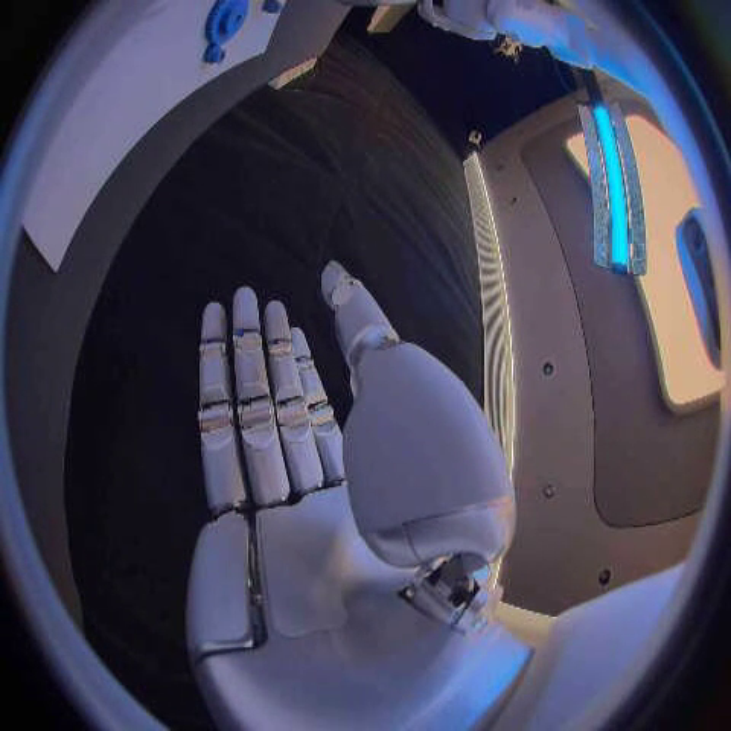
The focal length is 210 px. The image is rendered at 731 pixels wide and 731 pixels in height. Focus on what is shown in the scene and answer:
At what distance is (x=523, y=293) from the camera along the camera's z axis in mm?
1279

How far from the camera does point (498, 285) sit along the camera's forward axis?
56.48 inches

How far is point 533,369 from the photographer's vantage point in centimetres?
111.4

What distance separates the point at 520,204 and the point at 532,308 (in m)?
0.94

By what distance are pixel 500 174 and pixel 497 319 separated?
158.2 cm

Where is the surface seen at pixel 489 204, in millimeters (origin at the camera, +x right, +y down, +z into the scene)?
(1420, -1403, 1720)

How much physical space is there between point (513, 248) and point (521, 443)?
131.4 centimetres

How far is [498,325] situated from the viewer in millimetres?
1318

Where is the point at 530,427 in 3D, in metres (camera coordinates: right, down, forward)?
(1.117, 0.325, 1.044)

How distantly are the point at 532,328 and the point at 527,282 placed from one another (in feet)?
1.07

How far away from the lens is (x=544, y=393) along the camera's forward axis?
101.4cm

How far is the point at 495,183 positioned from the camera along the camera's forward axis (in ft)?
5.45

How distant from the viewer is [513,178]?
1447 mm

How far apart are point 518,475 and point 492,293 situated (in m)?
1.10

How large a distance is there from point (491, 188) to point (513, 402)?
194.0cm

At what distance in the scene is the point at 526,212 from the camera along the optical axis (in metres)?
1.31

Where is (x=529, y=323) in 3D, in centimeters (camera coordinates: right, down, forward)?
(125.1, -24.5, 120.1)

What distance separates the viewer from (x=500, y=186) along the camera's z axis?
5.266 feet
